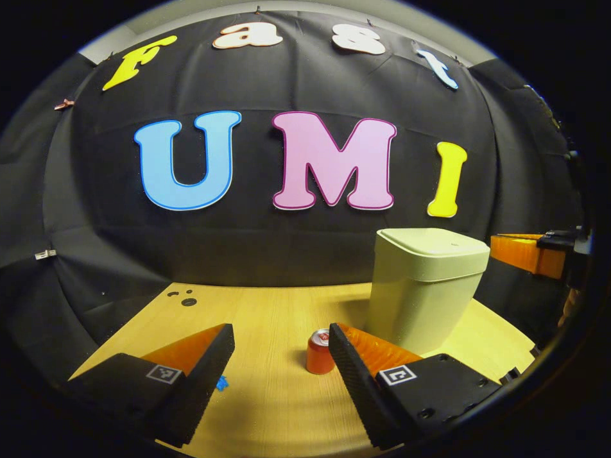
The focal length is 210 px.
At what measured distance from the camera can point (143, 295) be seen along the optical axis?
562 millimetres

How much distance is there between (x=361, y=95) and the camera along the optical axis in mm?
479

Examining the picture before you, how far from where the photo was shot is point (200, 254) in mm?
585

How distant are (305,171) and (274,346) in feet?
1.665

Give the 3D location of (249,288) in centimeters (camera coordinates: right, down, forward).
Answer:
(-19.0, 23.8, 66.8)

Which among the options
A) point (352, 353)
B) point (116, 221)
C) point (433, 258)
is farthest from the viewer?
point (116, 221)

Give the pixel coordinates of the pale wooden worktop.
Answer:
(278,409)

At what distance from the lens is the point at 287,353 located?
38.4cm

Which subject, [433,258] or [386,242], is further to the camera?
[386,242]

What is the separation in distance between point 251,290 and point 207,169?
468 mm

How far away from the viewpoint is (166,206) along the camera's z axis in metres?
0.495

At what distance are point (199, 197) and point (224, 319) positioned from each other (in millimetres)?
395

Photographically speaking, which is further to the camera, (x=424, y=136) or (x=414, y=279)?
(x=424, y=136)

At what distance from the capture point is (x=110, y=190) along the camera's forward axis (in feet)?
1.421

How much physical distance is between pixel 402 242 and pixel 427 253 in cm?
6.6

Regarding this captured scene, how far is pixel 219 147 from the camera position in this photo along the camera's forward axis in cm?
47.5

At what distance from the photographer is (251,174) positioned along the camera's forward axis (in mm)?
518

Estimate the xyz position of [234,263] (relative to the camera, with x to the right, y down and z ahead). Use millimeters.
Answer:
(-224, 127, 615)
